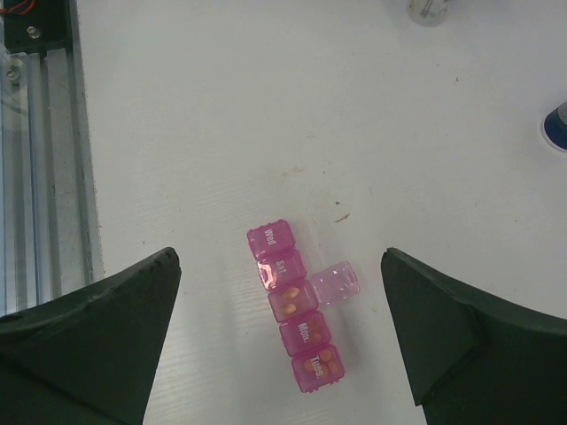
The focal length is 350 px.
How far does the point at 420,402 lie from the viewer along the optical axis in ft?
0.361

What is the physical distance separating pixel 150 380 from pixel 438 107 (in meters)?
0.381

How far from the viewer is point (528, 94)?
385 millimetres

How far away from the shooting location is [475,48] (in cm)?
40.4

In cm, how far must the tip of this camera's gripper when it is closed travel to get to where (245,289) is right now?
17.7

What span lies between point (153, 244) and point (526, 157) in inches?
15.43

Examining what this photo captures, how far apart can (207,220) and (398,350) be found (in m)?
0.211

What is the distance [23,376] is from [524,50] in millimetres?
527

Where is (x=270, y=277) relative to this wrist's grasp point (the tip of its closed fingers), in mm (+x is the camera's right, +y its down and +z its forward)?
(-11, 36, 147)

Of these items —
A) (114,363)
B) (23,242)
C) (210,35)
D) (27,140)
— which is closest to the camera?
(114,363)

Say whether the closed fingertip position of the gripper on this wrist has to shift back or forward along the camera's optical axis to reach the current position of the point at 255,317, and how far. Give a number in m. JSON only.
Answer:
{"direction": "forward", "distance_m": 0.159}

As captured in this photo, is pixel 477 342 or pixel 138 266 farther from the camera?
pixel 138 266

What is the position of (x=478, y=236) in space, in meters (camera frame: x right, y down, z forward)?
(0.189, 0.021, 0.333)

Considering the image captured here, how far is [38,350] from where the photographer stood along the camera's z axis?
6.5cm

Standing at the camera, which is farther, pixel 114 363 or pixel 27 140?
pixel 27 140

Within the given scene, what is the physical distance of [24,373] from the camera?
0.202 feet

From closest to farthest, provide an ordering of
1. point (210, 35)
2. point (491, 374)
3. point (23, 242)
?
point (491, 374), point (23, 242), point (210, 35)

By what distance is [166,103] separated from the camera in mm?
373

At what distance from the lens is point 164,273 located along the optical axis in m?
0.130

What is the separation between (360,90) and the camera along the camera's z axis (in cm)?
38.2

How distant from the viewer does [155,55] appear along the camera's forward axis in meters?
0.392

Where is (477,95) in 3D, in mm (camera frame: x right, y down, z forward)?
(217, -134, 383)

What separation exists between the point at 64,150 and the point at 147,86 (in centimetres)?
11.1

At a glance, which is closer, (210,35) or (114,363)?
(114,363)

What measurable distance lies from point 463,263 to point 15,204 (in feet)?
1.449

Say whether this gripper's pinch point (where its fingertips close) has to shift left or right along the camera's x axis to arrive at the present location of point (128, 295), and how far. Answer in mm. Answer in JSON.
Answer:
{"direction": "left", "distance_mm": 45}

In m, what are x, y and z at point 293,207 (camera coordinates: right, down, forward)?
(0.009, -0.007, 0.340)
